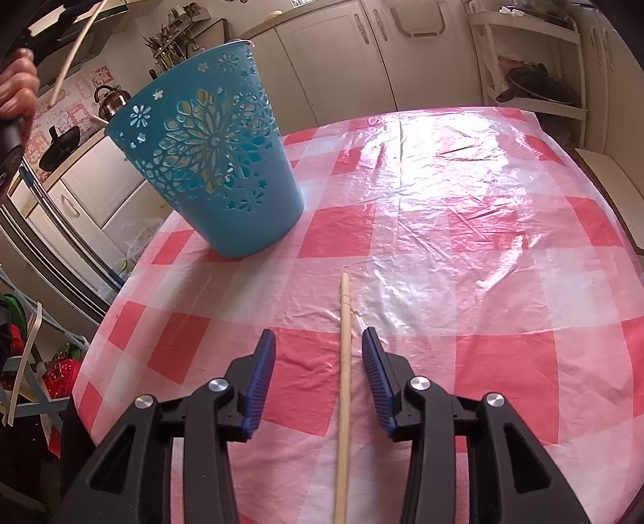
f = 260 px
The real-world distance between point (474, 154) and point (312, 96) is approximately 100.8 centimetres.
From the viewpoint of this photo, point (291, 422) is 11.0 centimetres away.
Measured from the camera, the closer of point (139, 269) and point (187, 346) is point (187, 346).
